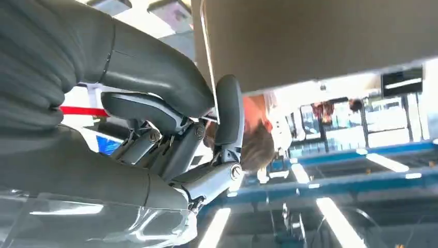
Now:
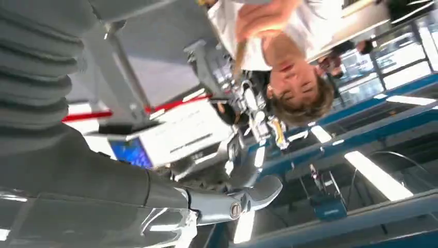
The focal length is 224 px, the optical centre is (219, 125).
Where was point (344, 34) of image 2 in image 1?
[341, 90]
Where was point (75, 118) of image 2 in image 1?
[79, 110]
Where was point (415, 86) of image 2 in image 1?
[394, 150]
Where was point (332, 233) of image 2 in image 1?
out of view
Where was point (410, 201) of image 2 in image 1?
out of view
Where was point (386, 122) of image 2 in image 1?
[361, 178]
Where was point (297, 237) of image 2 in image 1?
out of view
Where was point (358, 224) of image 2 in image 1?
out of view
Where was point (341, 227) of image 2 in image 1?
out of view
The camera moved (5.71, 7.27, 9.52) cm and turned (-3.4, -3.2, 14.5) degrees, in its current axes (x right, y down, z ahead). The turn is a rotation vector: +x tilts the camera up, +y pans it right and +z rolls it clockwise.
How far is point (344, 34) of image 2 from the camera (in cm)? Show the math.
In image 1: (341, 90)
Lens distortion: small
With the camera's turn undone = (341, 90) rotated by (3.4, 3.2, -14.5) degrees = (345, 42)
Shift in y = 42 - 34 = 8 px, too small to triangulate
Depth by eye ~ 252.0 cm
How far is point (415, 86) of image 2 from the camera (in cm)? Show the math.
In image 1: (394, 150)
Lens distortion: small
With the camera's turn undone = (394, 150) rotated by (3.4, 3.2, -14.5) degrees = (414, 89)
Shift in y = 89 - 86 = 3 px, too small to triangulate
Depth by eye ~ 432.0 cm
